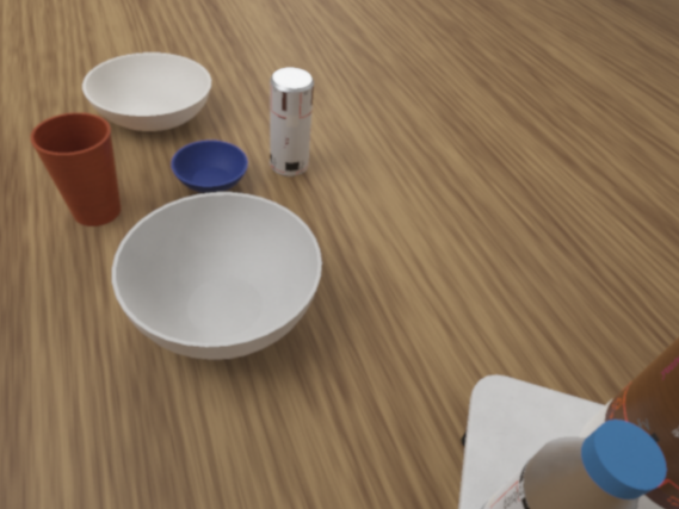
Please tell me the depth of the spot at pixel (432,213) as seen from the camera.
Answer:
Depth: 668 mm.
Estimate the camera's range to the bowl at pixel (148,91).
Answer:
Depth: 780 mm.
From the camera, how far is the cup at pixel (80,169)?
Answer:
It's 521 mm away.
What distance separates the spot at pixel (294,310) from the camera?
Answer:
I'd say 505 mm.
